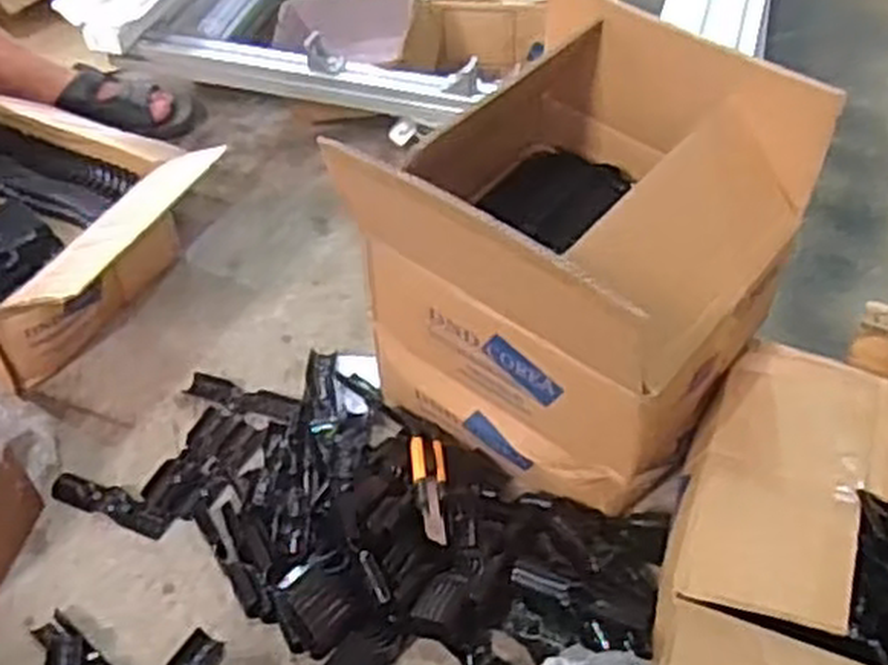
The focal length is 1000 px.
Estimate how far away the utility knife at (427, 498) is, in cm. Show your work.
Edge pixels: (426, 438), (435, 544)
True size across the line of sight ≈ 10.3 cm
Size in pixels = √((435 - 426)² + (544 - 438)²) = 106 px
Depth = focal length · true size / size in pixels = 1000 · 10.3 / 106 = 97.2 cm
